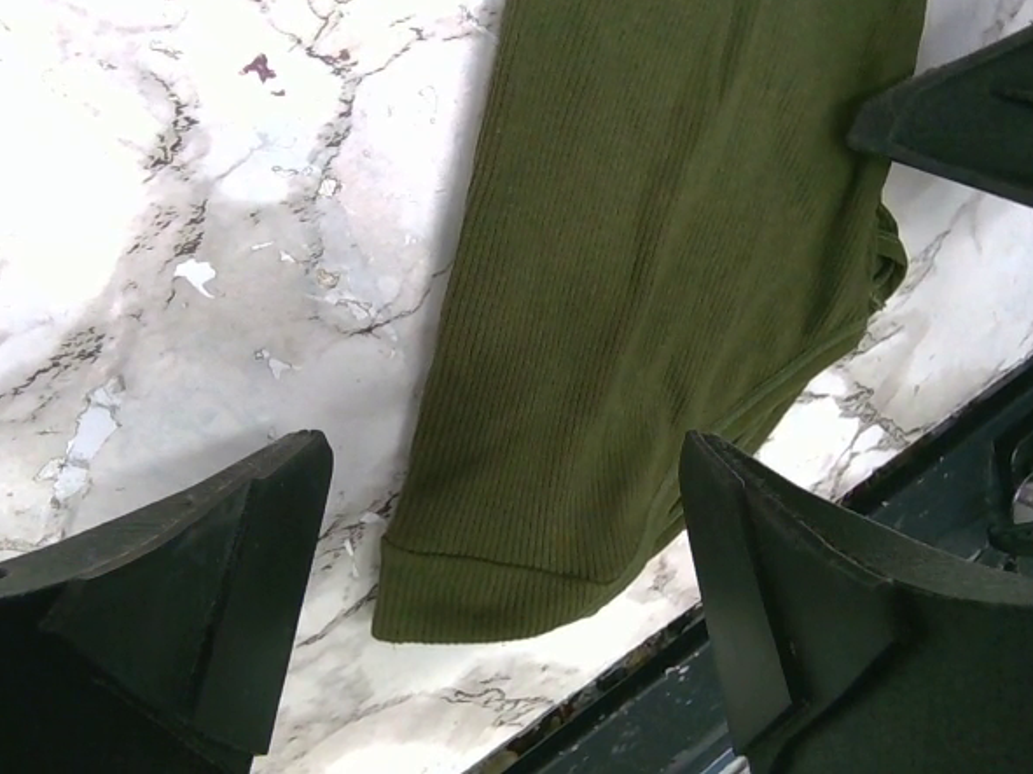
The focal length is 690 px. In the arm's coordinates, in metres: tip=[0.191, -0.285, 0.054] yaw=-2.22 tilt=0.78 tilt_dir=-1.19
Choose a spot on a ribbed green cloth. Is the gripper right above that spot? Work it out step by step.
Ribbed green cloth: pixel (677, 248)
Going straight down, the gripper lands at: (445, 407)
Error right in the image ≈ 0.072 m
Error up in the image ≈ 0.039 m
Image right, in the arm's axes = (cos(yaw), sin(yaw)) = (cos(-2.22), sin(-2.22)) = (-0.605, -0.797)
Image up, in the arm's axes = (-sin(yaw), cos(yaw)) = (0.797, -0.605)
Move = error right * image right + error up * image up = 0.072 * (-0.605, -0.797) + 0.039 * (0.797, -0.605) = (-0.012, -0.081) m
Target = tip + move = (0.191, -0.285) + (-0.012, -0.081) = (0.179, -0.366) m
Length of the move = sqrt((-0.012)^2 + (-0.081)^2) = 0.082 m
Lined up (within 0.02 m)? 0.082 >= 0.02, so no
